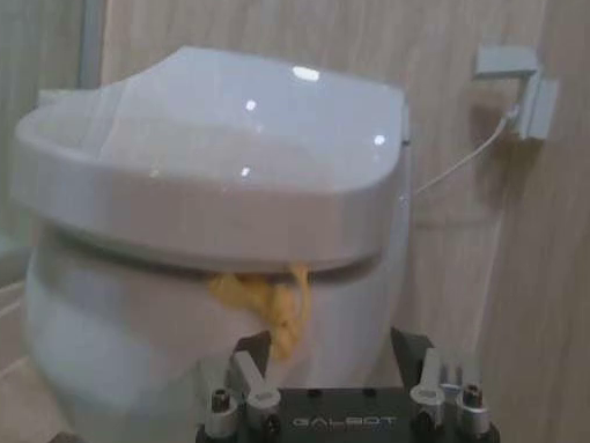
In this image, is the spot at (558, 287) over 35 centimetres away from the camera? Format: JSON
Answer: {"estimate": true}
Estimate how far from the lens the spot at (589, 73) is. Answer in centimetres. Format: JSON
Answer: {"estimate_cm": 50.7}
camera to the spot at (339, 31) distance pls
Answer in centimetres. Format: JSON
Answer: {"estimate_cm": 87.0}
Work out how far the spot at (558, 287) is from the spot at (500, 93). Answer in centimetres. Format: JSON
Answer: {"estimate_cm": 42.2}
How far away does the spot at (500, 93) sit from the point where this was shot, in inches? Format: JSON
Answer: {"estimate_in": 30.8}
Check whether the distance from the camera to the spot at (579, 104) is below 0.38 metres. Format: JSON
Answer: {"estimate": false}
